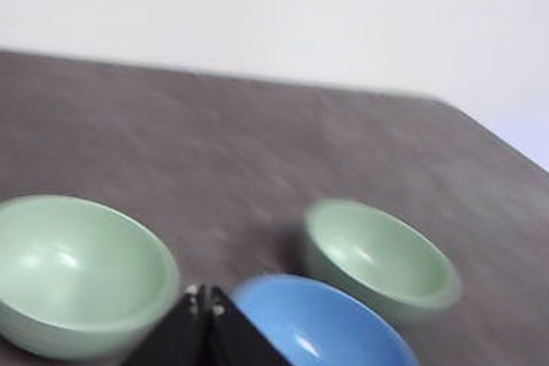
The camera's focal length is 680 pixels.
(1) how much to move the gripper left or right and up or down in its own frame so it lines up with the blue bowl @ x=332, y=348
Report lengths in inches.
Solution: right: 3.9 in, down: 9.5 in
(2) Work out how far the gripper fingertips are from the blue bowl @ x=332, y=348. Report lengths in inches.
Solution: 16.6 in
